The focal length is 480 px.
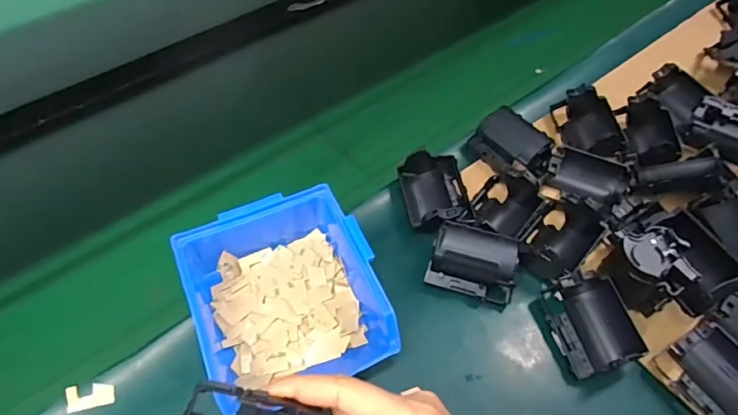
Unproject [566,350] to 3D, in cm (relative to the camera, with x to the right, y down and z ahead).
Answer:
(15.3, 11.1, 37.7)

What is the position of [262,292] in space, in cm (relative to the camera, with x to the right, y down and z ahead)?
(-8.3, 6.7, 38.1)

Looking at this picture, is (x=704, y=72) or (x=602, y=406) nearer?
(x=602, y=406)

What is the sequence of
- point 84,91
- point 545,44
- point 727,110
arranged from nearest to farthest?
point 727,110
point 84,91
point 545,44

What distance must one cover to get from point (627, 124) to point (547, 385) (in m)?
0.29

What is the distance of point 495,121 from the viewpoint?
459mm

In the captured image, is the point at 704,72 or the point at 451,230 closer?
the point at 451,230

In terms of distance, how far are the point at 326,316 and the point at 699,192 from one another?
0.32m

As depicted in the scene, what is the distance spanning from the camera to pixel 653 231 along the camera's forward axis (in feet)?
1.20

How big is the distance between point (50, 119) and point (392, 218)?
1.241ft

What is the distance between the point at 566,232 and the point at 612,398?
0.14m

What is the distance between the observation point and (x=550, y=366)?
37.7 centimetres

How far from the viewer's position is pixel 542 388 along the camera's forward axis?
0.37m

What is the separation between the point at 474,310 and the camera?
1.320 ft

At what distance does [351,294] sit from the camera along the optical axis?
38.1 cm

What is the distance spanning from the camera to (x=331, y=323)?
36.6cm

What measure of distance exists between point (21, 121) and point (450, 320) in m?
0.47

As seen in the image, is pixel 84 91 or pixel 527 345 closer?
pixel 527 345

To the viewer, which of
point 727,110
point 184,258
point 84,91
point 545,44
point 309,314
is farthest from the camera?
point 545,44

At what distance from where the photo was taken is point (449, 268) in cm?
38.6

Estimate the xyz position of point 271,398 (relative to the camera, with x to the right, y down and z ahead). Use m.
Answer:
(-0.049, 0.097, 0.245)

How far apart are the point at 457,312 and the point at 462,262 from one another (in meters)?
0.05

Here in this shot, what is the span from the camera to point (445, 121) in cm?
53.8
